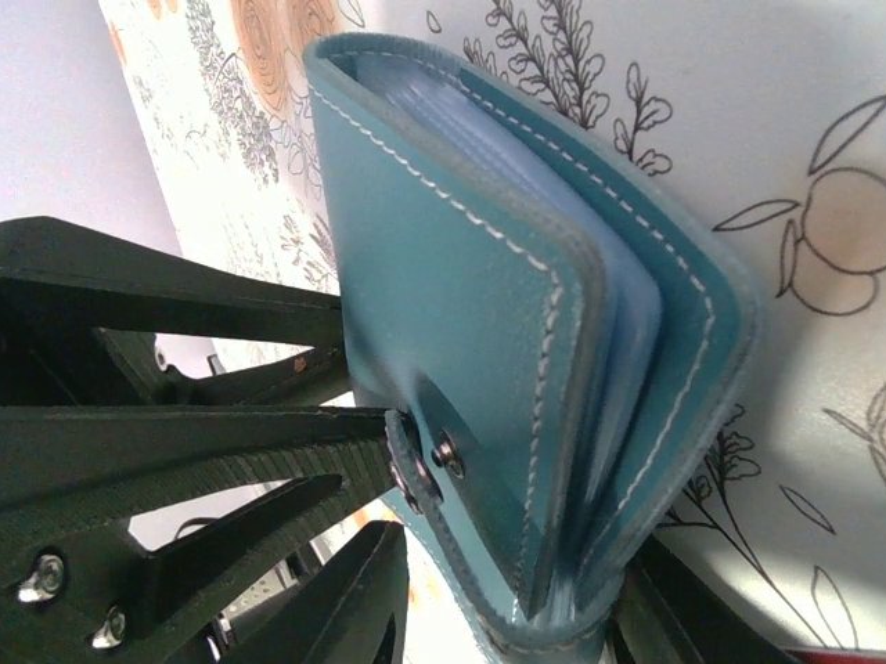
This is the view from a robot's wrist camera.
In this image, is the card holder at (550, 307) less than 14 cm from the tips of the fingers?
yes
